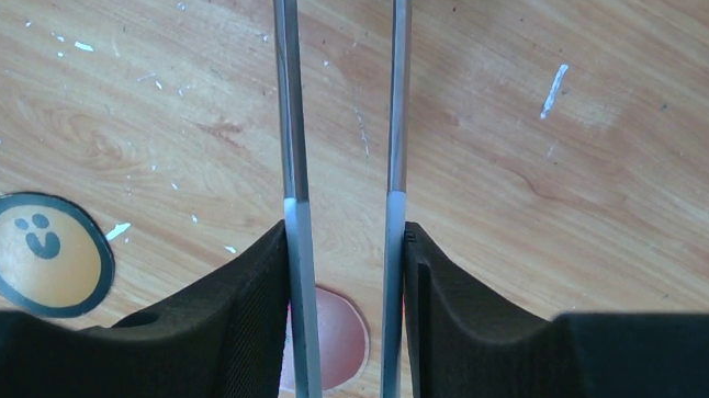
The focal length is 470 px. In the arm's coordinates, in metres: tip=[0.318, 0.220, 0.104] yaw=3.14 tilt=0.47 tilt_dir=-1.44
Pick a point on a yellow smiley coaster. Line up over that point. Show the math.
Yellow smiley coaster: at (45, 256)
Where the gripper would land: (370, 140)
Offset right in the image ≈ -0.192 m
Offset up in the image ≈ -0.075 m
Image right, in the arm's axes = (cos(yaw), sin(yaw)) = (cos(3.14), sin(3.14)) = (-1.000, 0.002)
Image up, in the arm's axes = (-sin(yaw), cos(yaw)) = (-0.002, -1.000)
Move = offset right · image right + offset up · image up = -0.192 · (-1.000, 0.002) + (-0.075) · (-0.002, -1.000) = (0.192, 0.075) m
Goal = tip + move = (0.318, 0.220) + (0.192, 0.075) = (0.510, 0.295) m
Distance to move = √(0.192² + 0.075²) = 0.206 m
Lined up to begin with (within 0.02 m)? 0.206 ≥ 0.02, so no
